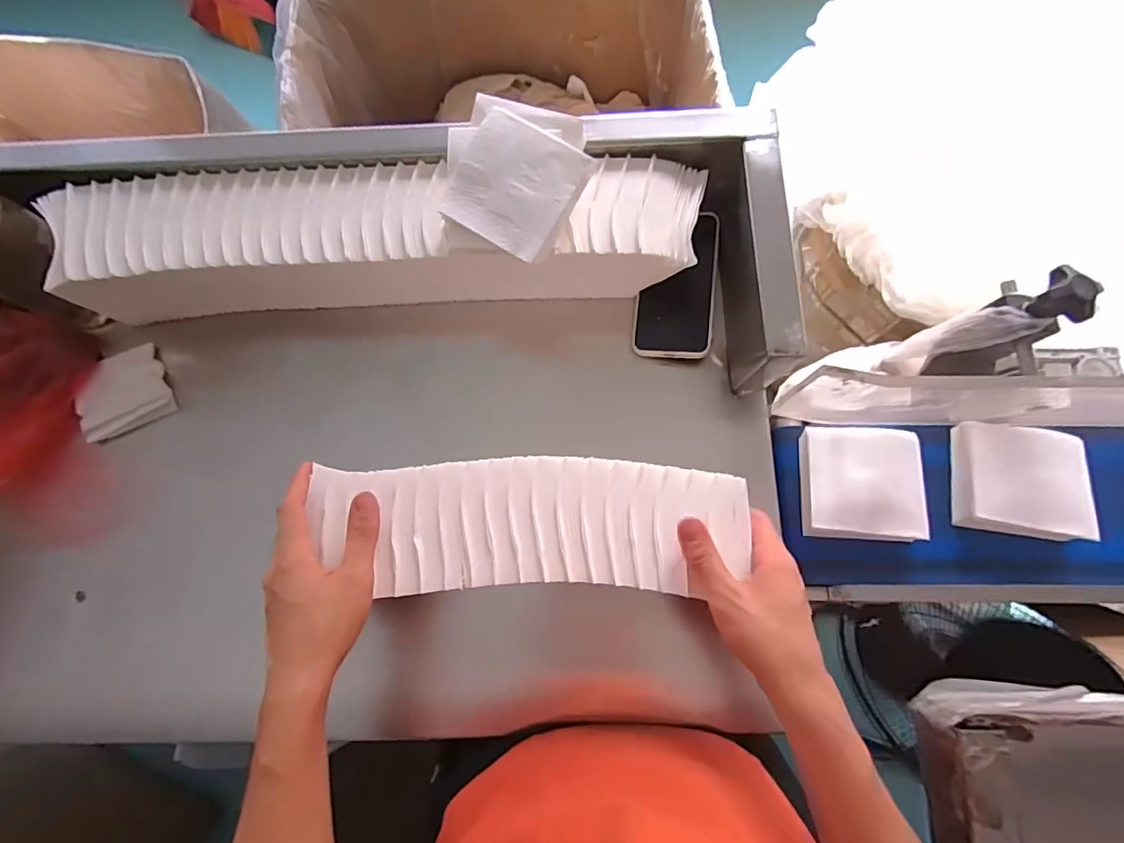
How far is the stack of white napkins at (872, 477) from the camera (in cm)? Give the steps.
Edges: (800, 484), (924, 484)
Actual span ≈ 10.9 cm
Span in the image = 924 − 800 = 124 px
Focal length ≈ 520 px
Distance = focal length × actual span / span in the image = 520 × 10.9 / 124 = 45.7 cm
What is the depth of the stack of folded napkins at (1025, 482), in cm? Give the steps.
Edges: (951, 483), (1091, 483)
Actual span ≈ 12.2 cm
Span in the image = 1091 − 951 = 140 px
Distance = focal length × actual span / span in the image = 520 × 12.2 / 140 = 45.3 cm
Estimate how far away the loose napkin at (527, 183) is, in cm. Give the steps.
Edges: (449, 129), (577, 201)
Actual span ≈ 11.5 cm
Span in the image = √((577 − 449)² + (201 − 129)²) = 147 px
Distance = focal length × actual span / span in the image = 520 × 11.5 / 147 = 40.7 cm
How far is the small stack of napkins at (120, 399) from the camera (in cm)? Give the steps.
Edges: (76, 410), (166, 377)
Actual span ≈ 9.6 cm
Span in the image = √((166 − 76)² + (410 − 377)²) = 96 px
Distance = focal length × actual span / span in the image = 520 × 9.6 / 96 = 52.0 cm
